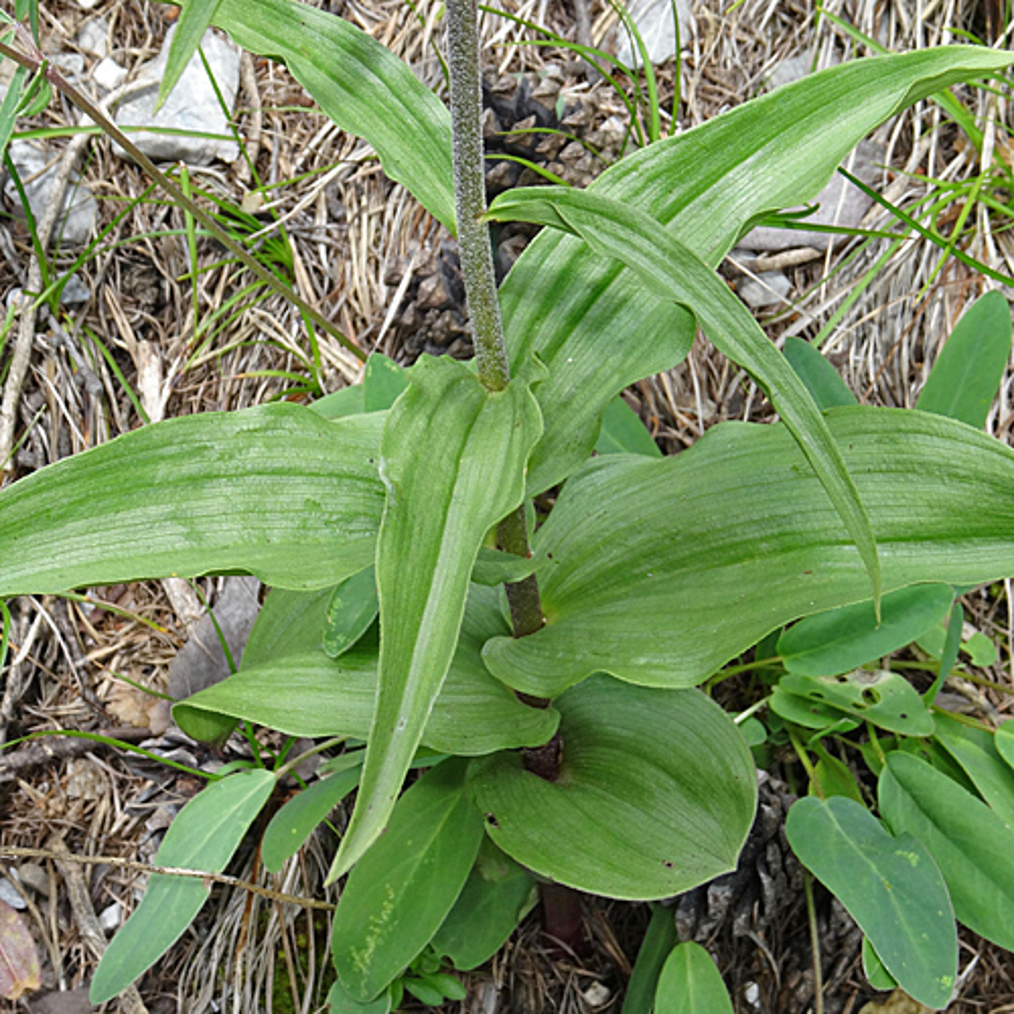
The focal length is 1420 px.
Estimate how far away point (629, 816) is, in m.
0.343
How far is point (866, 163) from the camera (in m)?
0.474
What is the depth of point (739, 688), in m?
0.429
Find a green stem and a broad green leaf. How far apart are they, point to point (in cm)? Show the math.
Green stem: pixel (526, 587), depth: about 33.9 cm
Broad green leaf: pixel (430, 556), depth: about 27.0 cm
Difference in the image plane: about 2.1 cm
Depth difference = 33.9 - 27.0 = 6.9 cm
Straight-line distance = sqrt(difference in the image plane^2 + depth difference^2) = sqrt(2.1^2 + 6.9^2) = 7.2 cm
